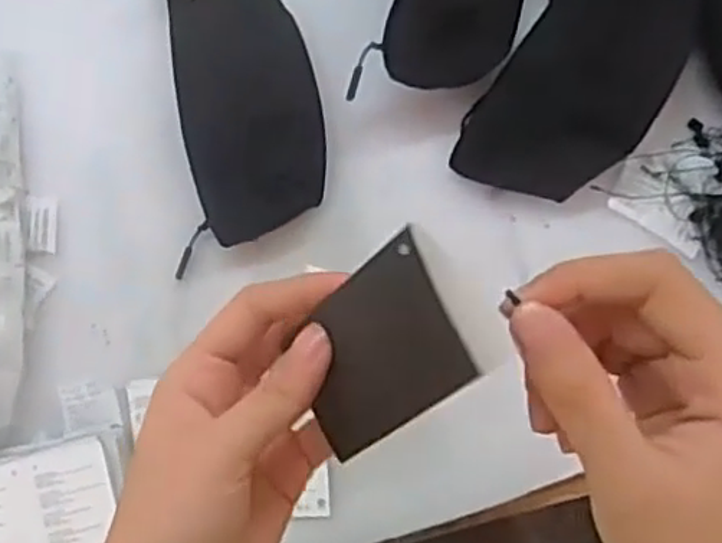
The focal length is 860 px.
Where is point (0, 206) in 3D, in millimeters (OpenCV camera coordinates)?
(-250, -45, 569)

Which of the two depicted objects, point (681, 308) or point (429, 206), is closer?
point (681, 308)

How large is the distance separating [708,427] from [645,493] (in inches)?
1.00

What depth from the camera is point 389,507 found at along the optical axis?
58.7cm

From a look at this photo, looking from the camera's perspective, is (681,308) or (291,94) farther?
(291,94)

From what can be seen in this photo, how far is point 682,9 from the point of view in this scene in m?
0.59

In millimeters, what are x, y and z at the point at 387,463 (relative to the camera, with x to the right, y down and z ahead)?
(15, 126, 592)

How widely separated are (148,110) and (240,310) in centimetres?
33.1

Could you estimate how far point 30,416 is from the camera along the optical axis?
0.57 meters

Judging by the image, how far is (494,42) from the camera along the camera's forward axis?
0.61 metres

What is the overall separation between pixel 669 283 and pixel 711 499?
0.200 ft

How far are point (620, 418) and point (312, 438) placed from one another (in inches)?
4.59

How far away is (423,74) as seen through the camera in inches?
23.30

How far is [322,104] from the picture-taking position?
1.962 ft

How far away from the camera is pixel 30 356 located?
1.912 feet

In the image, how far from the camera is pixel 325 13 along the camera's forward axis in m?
0.60

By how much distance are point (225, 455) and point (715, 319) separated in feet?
0.49

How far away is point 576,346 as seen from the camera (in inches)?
10.23

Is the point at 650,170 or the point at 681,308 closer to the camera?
the point at 681,308

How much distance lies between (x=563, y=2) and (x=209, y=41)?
24.3 cm

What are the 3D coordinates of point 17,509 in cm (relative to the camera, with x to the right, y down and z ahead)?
(-21.0, 14.5, 51.3)
